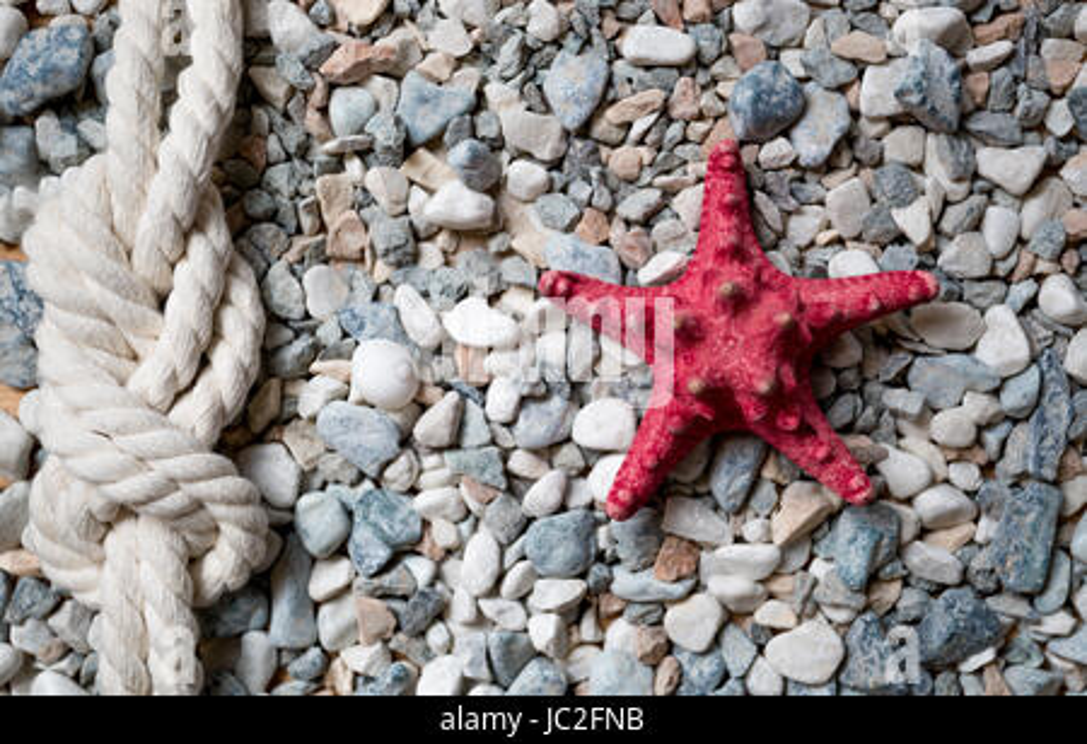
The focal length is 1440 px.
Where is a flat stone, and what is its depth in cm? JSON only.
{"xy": [1025, 537], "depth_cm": 37.8}
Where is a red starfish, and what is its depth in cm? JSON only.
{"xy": [733, 346], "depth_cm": 36.3}
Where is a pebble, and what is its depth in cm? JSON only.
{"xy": [291, 600], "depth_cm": 38.2}
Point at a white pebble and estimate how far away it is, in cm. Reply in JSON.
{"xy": [808, 653], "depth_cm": 37.8}
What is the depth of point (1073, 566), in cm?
38.2
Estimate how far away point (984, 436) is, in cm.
38.5
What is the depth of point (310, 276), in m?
0.39
